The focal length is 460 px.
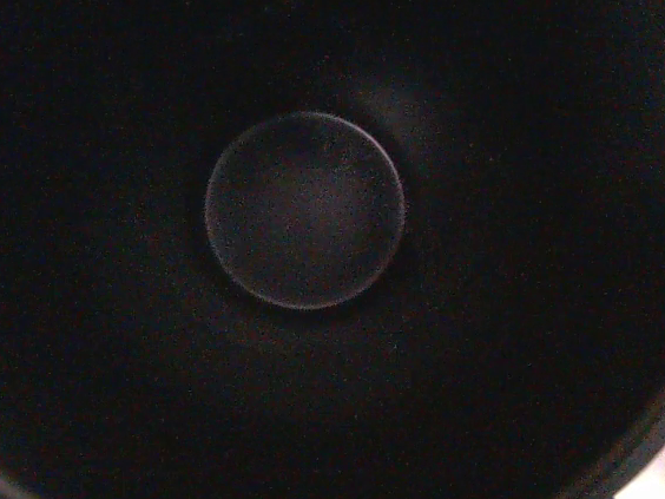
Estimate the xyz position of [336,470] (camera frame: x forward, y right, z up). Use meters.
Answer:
(0.065, 0.001, -0.031)

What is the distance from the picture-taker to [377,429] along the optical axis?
0.244 feet

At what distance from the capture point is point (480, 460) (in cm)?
6.3

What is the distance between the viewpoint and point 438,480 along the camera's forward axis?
0.202ft

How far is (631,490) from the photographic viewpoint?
0.17 meters

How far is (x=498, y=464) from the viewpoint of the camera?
0.06 meters

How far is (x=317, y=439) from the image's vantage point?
0.239ft

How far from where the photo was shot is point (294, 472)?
0.210 feet

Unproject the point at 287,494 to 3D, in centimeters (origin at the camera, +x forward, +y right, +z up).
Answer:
(6.0, -0.6, -3.2)

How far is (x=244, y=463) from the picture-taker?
6.7 cm

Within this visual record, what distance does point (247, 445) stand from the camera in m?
0.07
